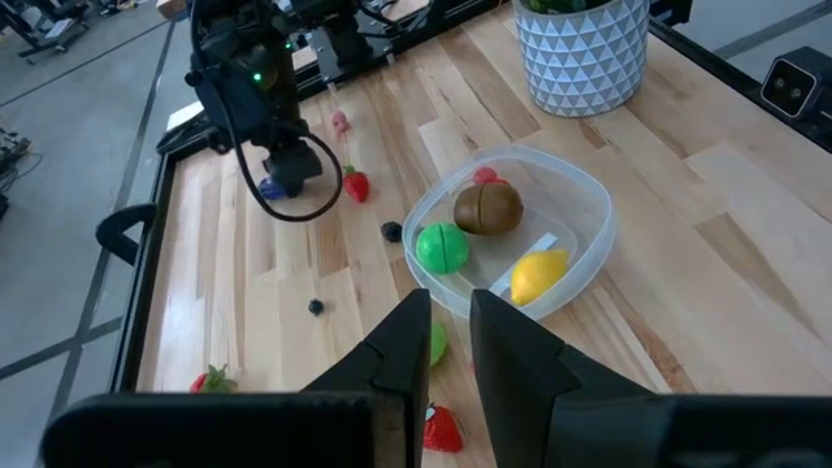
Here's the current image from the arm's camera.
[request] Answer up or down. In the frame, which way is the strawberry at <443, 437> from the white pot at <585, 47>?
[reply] down
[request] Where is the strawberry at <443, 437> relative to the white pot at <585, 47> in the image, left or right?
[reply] left
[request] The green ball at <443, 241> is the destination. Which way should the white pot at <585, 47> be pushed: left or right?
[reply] left
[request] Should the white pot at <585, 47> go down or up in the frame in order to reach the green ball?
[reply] down
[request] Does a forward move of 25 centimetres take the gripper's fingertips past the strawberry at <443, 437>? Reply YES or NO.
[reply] YES
